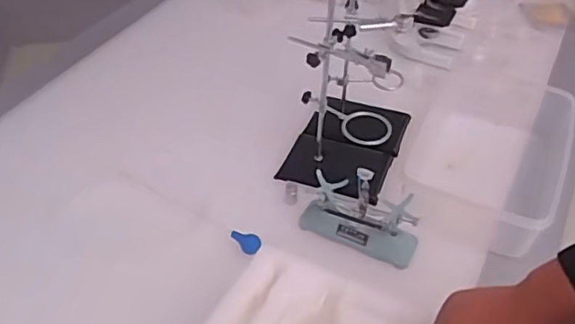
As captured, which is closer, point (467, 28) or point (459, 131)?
point (459, 131)

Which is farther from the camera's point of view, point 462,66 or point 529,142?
point 462,66

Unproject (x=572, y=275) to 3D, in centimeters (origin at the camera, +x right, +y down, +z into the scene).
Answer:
(26.6, 10.6, 53.1)

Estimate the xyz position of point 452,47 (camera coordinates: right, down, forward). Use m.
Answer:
(0.385, -0.267, 1.324)

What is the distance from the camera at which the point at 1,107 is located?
1398 mm

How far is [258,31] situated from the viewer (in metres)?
1.565

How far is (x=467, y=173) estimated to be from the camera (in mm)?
1073

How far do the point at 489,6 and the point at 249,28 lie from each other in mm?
632

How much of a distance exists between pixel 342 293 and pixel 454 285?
0.393m

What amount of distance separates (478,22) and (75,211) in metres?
1.022

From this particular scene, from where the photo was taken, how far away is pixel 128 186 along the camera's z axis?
40.46 inches

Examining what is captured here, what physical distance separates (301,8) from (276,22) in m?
0.080

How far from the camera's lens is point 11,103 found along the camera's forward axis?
1.422 metres

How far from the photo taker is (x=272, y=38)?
1.561 meters

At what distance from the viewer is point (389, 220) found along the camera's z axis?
2.900 feet

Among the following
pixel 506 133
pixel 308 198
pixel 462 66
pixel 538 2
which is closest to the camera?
pixel 308 198

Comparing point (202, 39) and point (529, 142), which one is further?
point (202, 39)

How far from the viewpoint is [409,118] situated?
1.167 m

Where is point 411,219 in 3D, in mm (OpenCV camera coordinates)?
(189, 88, 867)

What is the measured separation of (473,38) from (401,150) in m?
0.416

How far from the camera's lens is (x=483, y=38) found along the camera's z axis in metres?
1.345

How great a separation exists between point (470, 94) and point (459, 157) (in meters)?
0.182

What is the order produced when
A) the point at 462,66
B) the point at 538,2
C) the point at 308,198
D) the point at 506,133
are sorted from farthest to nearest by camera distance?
the point at 538,2, the point at 462,66, the point at 506,133, the point at 308,198
